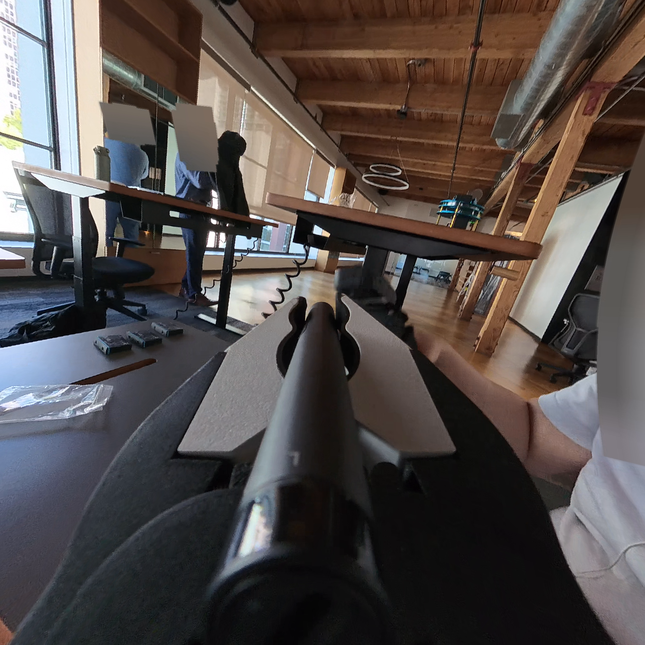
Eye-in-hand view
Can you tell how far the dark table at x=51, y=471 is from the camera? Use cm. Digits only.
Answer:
25.6
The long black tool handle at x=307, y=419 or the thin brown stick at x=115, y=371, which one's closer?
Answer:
long black tool handle
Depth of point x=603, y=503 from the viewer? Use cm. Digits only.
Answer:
30.2
